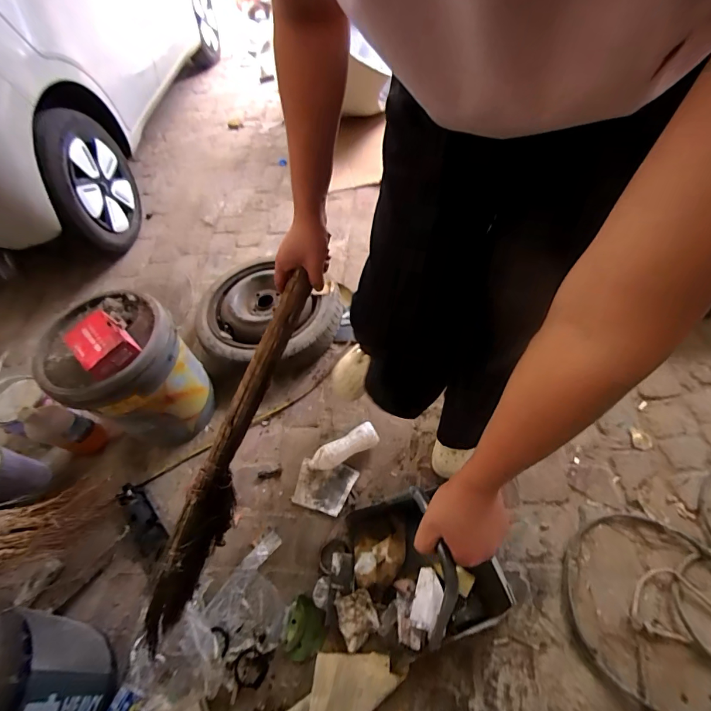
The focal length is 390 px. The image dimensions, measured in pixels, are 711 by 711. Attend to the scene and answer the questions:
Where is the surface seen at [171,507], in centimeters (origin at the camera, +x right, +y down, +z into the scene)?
(-46.9, 38.8, 98.6)

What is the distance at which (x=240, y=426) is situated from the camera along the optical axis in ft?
2.083

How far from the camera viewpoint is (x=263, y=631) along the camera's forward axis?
0.823 meters

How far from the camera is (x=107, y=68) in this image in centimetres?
165.4

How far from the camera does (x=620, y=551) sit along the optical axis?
0.836 meters

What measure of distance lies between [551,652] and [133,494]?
3.299ft

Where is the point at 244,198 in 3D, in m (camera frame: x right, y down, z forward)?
(-0.509, -0.721, 1.770)

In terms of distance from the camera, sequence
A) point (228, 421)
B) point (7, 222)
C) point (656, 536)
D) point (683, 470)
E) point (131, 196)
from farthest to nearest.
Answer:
point (131, 196)
point (7, 222)
point (683, 470)
point (656, 536)
point (228, 421)

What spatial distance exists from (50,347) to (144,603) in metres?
0.621

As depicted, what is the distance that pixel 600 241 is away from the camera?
241 millimetres

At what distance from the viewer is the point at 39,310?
1506 mm

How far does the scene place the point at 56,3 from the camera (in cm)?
151.6

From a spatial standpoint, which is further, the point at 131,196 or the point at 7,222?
the point at 131,196

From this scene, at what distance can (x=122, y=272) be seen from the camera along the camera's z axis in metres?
1.522

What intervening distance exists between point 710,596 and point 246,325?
1267 millimetres

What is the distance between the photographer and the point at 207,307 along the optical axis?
1.247m

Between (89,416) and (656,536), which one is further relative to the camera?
(89,416)

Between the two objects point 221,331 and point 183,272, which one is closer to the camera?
point 221,331

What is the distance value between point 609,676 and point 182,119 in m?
2.970

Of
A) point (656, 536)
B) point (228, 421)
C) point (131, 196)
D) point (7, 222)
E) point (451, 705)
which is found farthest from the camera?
point (131, 196)

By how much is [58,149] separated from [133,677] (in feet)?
5.086

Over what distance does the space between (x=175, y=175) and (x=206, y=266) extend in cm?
73.0

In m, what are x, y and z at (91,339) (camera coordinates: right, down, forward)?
(-0.563, -0.034, 0.823)
